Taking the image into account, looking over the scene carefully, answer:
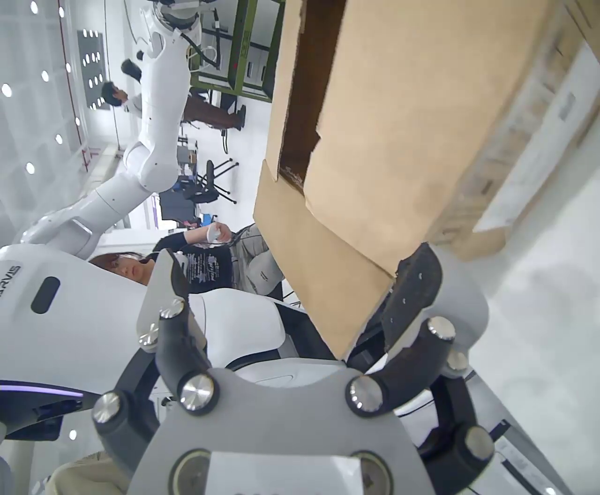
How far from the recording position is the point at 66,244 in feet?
1.47

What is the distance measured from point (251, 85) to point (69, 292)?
2.11 m

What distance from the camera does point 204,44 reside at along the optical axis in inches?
65.16

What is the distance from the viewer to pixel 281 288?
1172 millimetres

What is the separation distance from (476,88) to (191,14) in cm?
41.3

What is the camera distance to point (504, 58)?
3.54 inches

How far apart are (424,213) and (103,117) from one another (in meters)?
7.16

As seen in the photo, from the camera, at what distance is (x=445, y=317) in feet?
0.23

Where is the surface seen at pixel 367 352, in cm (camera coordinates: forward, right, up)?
(77.0, 26.5, -39.2)

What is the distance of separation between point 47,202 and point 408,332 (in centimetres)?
603.5

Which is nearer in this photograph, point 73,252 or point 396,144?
point 396,144

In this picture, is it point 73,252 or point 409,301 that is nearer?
point 409,301

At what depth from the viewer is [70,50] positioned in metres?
4.05

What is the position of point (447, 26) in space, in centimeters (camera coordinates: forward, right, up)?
(10.7, 8.5, 11.6)

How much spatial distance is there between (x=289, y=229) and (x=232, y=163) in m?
3.51

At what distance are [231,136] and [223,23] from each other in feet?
6.57

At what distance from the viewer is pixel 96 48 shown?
4.23 m

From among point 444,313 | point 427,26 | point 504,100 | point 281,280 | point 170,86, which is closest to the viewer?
point 444,313

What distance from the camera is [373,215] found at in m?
0.17

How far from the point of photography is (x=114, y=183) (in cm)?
48.2

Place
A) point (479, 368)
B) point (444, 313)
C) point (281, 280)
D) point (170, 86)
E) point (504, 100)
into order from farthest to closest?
1. point (281, 280)
2. point (170, 86)
3. point (479, 368)
4. point (504, 100)
5. point (444, 313)

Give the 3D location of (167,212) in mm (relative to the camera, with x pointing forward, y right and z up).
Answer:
(4460, -2507, 564)

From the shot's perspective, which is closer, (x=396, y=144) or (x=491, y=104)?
(x=491, y=104)
